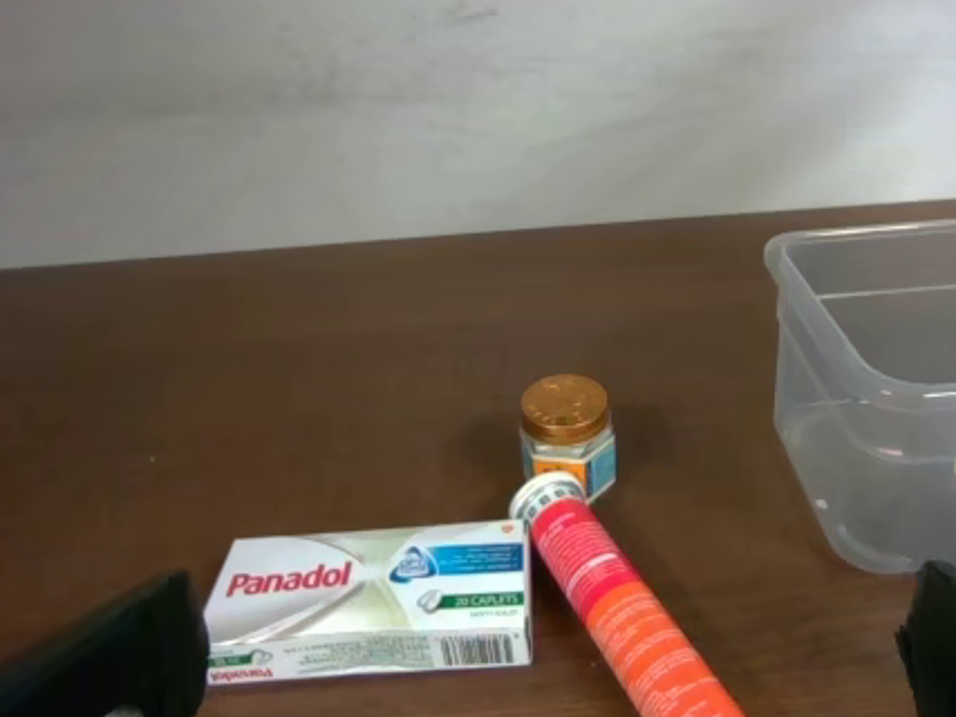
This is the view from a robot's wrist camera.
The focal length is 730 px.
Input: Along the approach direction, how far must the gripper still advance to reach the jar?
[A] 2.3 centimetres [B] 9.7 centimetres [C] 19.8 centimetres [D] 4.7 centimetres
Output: C
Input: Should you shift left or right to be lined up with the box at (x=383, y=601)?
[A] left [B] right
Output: A
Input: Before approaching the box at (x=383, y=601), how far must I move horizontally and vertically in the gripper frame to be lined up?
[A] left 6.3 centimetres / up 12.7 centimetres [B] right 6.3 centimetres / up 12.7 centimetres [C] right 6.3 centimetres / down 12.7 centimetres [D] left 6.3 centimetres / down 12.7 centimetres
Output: D
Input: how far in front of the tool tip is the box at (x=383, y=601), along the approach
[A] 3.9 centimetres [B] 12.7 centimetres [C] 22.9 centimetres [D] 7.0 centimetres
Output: B
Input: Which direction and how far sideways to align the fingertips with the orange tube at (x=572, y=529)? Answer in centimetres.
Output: Right 0.6 centimetres
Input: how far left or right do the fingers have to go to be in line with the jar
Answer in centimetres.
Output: Right 0.4 centimetres
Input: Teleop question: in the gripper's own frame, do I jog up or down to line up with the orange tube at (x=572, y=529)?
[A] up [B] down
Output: B
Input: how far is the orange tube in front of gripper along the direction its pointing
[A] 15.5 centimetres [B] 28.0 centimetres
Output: A
